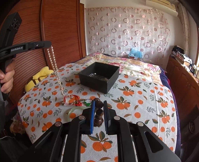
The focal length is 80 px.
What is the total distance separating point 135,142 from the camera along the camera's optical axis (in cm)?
5.0

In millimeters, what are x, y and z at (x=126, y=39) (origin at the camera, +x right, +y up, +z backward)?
(719, 1147, -1661)

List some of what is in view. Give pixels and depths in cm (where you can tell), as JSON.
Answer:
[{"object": "red cord bracelet", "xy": [73, 98]}, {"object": "small green charm", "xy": [87, 102], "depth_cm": 24.6}, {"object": "table", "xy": [143, 102], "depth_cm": 23.3}, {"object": "jade bangle", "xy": [73, 114]}, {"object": "wooden bead bracelet", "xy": [98, 112]}, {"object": "pearl necklace", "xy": [54, 67]}]

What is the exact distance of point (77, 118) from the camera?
0.244ft

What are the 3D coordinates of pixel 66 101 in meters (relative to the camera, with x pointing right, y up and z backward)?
(-0.116, -0.064, -0.251)

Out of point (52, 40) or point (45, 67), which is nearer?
point (45, 67)

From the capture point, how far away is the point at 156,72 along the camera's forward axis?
956mm

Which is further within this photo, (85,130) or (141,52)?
(141,52)

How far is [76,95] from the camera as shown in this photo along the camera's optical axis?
27.5cm

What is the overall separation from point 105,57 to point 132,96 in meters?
1.286

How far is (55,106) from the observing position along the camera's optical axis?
0.767ft

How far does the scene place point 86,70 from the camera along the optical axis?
32.7 cm

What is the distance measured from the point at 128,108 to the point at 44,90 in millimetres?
365

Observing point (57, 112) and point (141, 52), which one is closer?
point (57, 112)

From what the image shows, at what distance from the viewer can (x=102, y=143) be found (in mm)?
143

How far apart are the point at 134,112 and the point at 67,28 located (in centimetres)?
129.0

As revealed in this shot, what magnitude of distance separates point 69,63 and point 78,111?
41.2 centimetres

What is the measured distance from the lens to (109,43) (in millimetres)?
1913
